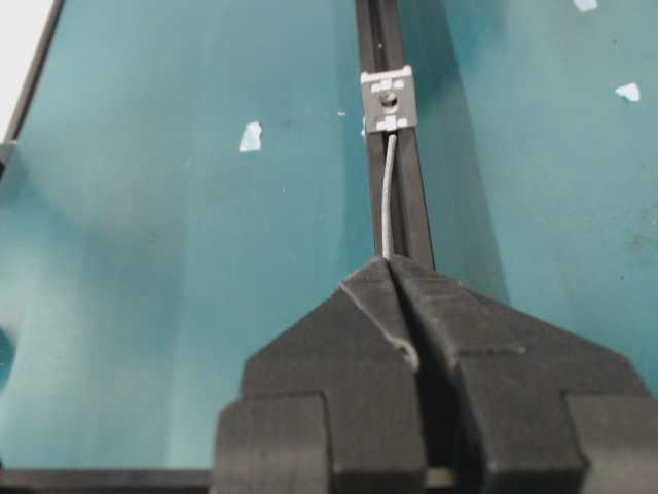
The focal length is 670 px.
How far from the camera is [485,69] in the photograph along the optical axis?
33.0cm

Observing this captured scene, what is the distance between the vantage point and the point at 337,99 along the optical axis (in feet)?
1.101

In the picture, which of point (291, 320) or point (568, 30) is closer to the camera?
point (291, 320)

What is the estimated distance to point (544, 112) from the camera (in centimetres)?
30.7

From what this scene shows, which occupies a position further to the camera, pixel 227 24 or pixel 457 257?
pixel 227 24

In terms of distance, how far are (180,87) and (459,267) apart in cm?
18.9

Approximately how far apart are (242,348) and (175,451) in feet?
0.150

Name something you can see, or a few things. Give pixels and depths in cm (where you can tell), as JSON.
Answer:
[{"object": "fitting", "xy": [390, 100], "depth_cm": 25.2}, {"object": "wire", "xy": [388, 197]}]

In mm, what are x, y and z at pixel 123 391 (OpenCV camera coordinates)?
(-79, 53, 261)

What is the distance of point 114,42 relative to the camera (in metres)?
0.396

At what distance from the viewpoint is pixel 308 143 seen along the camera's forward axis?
0.321m

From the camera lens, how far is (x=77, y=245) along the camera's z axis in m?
0.309

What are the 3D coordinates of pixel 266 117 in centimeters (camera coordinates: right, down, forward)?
(-3.0, -7.0, 33.7)

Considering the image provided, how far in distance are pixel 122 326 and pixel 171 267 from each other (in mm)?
33

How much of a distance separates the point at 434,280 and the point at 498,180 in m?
0.175

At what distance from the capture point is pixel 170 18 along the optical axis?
1.318 ft

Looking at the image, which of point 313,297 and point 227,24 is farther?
point 227,24

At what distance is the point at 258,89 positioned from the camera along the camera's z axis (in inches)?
13.79
